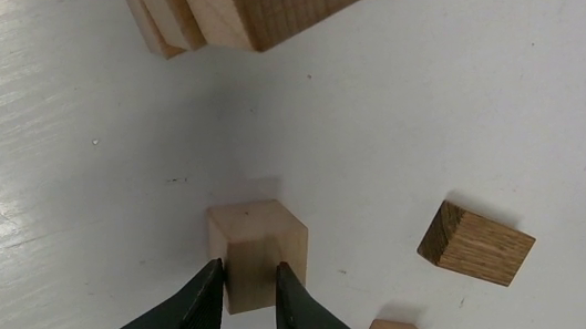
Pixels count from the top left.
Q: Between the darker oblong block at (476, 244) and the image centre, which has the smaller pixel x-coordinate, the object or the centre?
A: the centre
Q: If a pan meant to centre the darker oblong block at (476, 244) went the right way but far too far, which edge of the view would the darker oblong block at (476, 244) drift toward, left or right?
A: left
